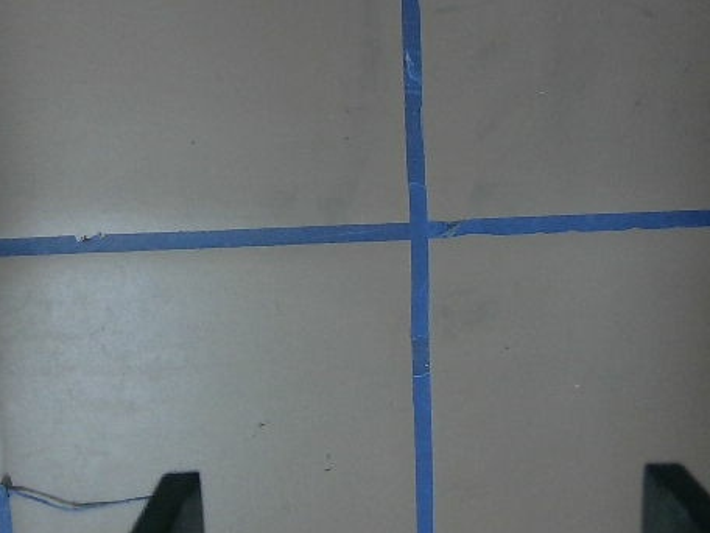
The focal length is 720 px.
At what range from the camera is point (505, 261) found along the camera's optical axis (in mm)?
413

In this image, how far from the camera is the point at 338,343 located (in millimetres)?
420

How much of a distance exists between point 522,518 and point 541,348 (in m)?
0.11

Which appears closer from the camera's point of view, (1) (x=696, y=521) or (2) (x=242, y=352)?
(1) (x=696, y=521)

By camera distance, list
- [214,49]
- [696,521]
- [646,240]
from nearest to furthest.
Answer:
1. [696,521]
2. [214,49]
3. [646,240]

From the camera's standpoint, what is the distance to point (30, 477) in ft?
1.41

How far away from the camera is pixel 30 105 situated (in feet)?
1.28

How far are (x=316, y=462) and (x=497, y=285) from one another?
14.8 cm

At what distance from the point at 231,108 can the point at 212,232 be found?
7.0 centimetres

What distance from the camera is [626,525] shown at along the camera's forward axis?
446 millimetres

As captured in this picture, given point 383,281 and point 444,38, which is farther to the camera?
point 383,281

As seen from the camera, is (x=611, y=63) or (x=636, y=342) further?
(x=636, y=342)

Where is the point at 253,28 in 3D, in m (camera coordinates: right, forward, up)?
(-0.055, 0.385, 0.128)

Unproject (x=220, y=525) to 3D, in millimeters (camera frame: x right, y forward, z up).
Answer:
(-80, 439, -153)

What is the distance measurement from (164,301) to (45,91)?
13.1cm

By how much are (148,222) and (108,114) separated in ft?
0.20

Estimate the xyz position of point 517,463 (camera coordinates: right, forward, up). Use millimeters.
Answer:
(97, 436, -117)

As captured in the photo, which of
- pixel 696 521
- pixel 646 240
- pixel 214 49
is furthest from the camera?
pixel 646 240

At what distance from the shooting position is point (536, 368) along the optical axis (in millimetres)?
425

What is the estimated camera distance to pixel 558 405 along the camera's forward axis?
430 millimetres

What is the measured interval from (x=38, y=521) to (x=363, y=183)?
27.5cm

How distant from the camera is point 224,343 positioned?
418 millimetres

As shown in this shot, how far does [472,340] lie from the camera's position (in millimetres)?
421
